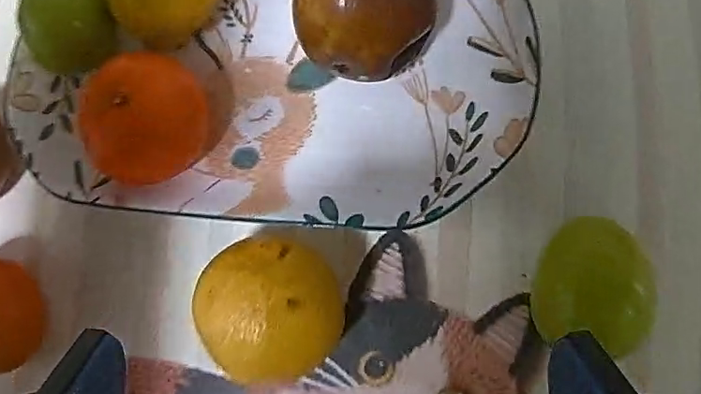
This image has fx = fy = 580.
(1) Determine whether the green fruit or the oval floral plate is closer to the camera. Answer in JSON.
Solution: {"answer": "green fruit"}
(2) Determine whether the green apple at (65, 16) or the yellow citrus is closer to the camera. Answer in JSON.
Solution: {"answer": "yellow citrus"}
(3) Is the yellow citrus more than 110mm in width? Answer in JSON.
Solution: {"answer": false}
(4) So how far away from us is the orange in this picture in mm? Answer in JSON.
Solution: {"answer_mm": 239}
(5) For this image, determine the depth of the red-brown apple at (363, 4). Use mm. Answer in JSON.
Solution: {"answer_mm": 225}
